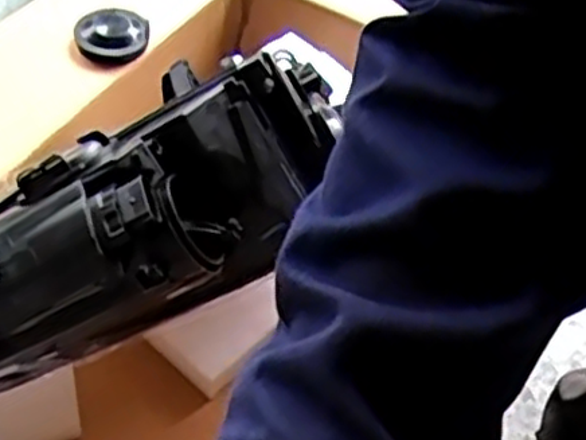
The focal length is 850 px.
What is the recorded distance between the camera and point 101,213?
582 millimetres

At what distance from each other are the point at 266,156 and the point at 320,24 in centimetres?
50.7

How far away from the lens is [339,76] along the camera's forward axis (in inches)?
37.44

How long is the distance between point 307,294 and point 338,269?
0.013 metres

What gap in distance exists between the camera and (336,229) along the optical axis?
28.0 cm

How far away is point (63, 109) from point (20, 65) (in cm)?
11.4

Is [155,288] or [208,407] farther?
[208,407]

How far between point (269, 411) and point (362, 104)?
0.109m

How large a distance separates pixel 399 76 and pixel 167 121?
369mm

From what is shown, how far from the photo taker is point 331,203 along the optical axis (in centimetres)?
29.4

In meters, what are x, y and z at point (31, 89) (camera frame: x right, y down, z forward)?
(-0.297, -0.149, 0.950)

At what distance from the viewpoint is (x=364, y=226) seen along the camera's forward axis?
27.5cm

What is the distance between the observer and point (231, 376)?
100.1 cm

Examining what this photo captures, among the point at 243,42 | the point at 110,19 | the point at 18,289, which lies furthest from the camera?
the point at 243,42

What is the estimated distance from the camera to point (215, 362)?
3.242ft

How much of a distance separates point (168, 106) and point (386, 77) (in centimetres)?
39.2

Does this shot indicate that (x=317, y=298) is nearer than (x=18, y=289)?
Yes

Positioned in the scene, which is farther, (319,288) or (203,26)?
(203,26)

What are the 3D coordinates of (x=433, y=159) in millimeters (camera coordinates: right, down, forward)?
(44, -19, 274)

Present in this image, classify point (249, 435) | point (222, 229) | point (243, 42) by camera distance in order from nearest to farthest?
point (249, 435) → point (222, 229) → point (243, 42)

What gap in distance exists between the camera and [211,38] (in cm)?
101.2

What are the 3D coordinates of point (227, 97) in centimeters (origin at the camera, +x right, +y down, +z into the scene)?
(-5.1, -9.5, 65.8)

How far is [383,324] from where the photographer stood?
10.15 inches
